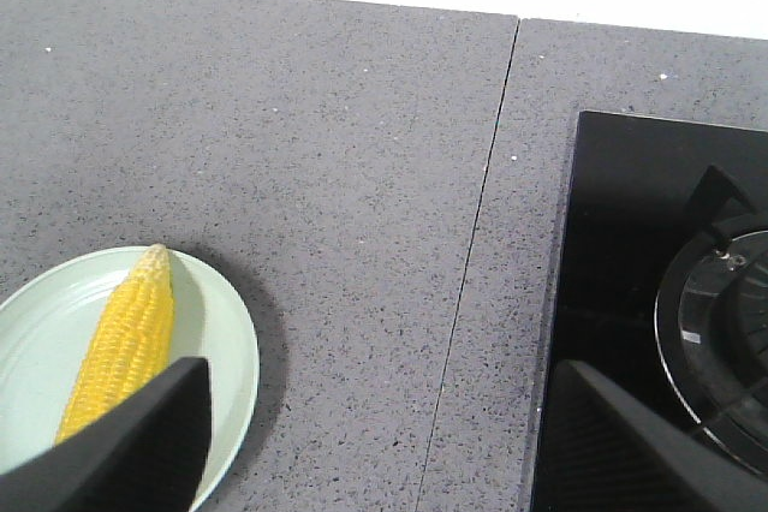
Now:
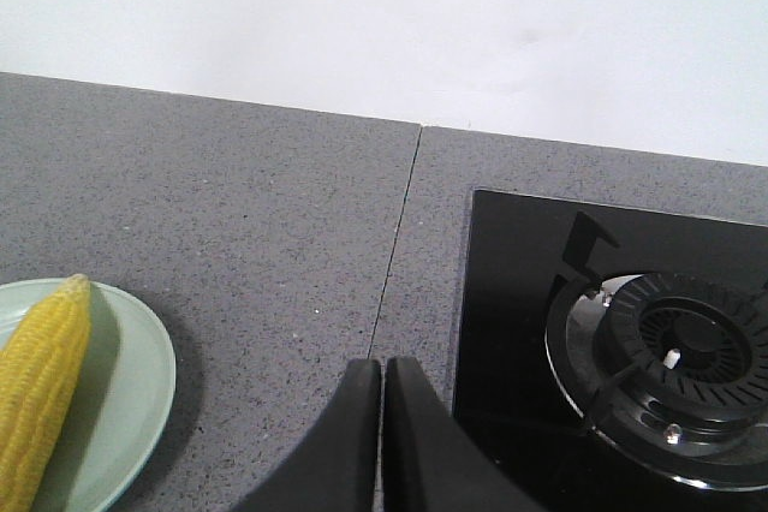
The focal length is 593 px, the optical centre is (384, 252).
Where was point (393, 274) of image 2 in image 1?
[481, 227]
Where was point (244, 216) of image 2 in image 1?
[318, 155]
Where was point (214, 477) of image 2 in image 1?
[303, 459]
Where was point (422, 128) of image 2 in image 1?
[519, 21]
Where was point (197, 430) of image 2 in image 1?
[284, 408]
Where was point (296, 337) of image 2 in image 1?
[377, 304]
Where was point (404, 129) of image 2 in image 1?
[497, 24]
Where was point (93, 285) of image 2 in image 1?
[171, 255]
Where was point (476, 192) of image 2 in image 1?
[582, 115]
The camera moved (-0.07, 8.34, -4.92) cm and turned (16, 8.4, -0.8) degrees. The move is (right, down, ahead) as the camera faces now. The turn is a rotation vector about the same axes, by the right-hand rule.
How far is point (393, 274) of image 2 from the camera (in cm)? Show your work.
In image 1: (481, 227)
Lens distortion: small
Corrected for the turn = (481, 227) rotated by (-16, -8.4, 0.8) degrees = (393, 396)
Parallax in y = 396 - 274 = 122 px
Pixels from centre = 396 - 252 = 144 px
Depth = (focal length · move down - pixels from centre · move ahead) / parallax = (593 · 8.34 - 144 · (-4.92)) / 122 = (4945.62 - (-708.48)) / 122 = 5654.1 / 122 = 46.3 cm
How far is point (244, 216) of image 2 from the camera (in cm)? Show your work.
In image 1: (318, 155)
Lens distortion: small
Corrected for the turn = (318, 155) rotated by (-16, -8.4, 0.8) degrees = (228, 320)
Parallax in y = 320 - 216 = 104 px
Pixels from centre = 320 - 252 = 68 px
Depth = (focal length · move down - pixels from centre · move ahead) / parallax = (593 · 8.34 - 68 · (-4.92)) / 104 = (4945.62 - (-334.56)) / 104 = 5280.18 / 104 = 50.8 cm
